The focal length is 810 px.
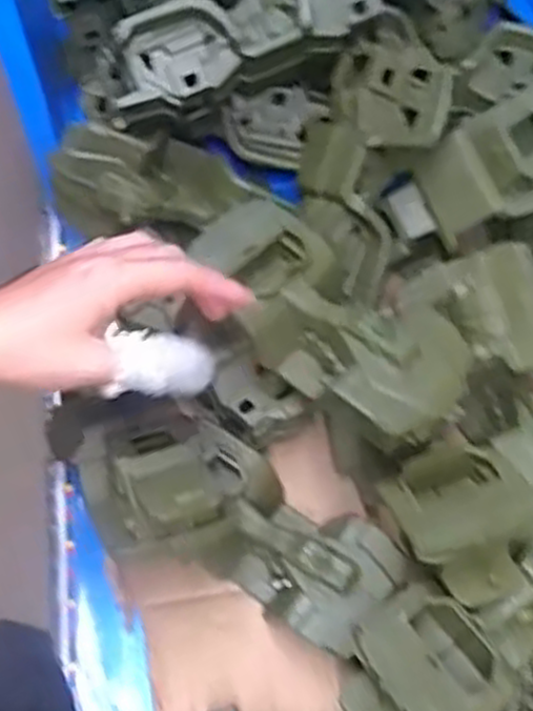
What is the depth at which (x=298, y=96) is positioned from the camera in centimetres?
58.4

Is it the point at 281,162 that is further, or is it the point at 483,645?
the point at 281,162

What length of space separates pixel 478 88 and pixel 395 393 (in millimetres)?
275

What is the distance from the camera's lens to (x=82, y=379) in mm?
365

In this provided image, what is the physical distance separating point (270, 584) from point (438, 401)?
16.5 cm

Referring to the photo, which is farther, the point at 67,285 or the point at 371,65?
the point at 371,65

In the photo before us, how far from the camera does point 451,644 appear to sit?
0.455 meters

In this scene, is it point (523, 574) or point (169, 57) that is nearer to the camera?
point (523, 574)

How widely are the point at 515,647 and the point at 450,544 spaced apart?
0.105 meters

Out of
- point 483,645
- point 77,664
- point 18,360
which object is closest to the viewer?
point 18,360

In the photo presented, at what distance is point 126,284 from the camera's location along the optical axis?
1.214 ft

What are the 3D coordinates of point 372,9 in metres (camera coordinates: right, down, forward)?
(0.064, -0.211, 0.524)

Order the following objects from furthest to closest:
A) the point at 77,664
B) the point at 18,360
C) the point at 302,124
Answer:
the point at 302,124 → the point at 77,664 → the point at 18,360

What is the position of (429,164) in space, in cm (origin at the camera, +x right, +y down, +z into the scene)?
(10.9, -12.7, 56.6)

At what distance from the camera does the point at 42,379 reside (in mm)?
361

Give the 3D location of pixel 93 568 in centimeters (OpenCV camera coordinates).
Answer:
(-11.5, 14.1, 52.4)

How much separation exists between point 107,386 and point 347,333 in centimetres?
14.4

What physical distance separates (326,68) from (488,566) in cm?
34.1

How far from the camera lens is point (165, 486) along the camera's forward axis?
16.27 inches

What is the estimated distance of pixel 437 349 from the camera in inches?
17.71

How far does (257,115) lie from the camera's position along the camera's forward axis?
586 millimetres

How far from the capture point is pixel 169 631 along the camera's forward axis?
1.675 ft

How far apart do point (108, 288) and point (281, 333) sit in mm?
141
